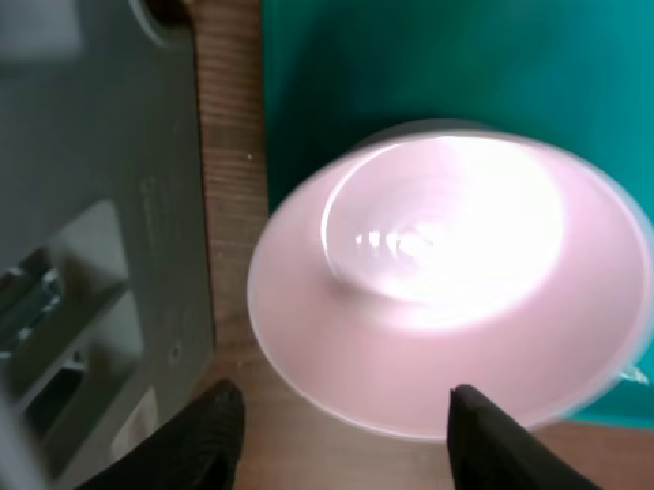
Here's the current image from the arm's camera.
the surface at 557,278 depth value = 14.5 centimeters
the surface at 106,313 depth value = 12.6 centimeters
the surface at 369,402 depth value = 15.2 centimeters
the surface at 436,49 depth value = 13.4 centimeters
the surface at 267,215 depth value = 17.9 centimeters
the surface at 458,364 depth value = 15.9 centimeters
